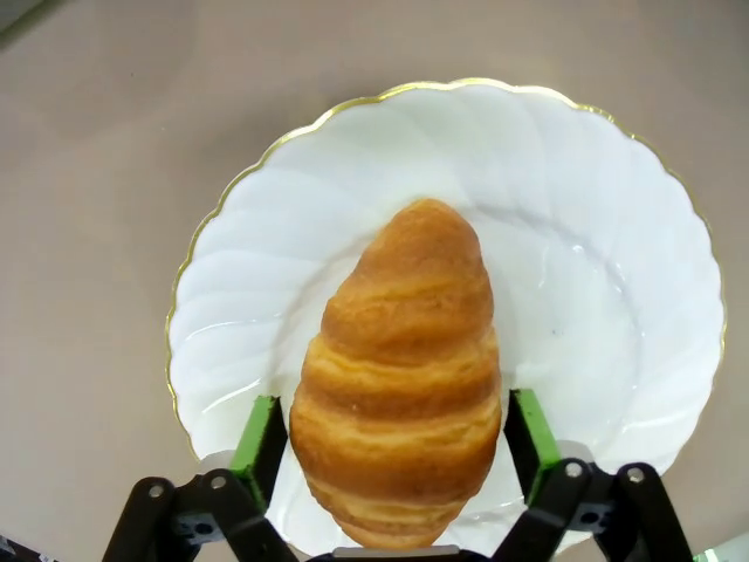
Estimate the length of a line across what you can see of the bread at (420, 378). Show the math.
True size ≈ 6.1 cm
Endpoints: (308, 349), (500, 400)
Size in pixels = √((500 − 308)² + (400 − 349)²) = 199 px
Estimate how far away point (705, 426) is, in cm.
16.2
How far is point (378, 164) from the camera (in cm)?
11.9
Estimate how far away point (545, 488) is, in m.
0.089
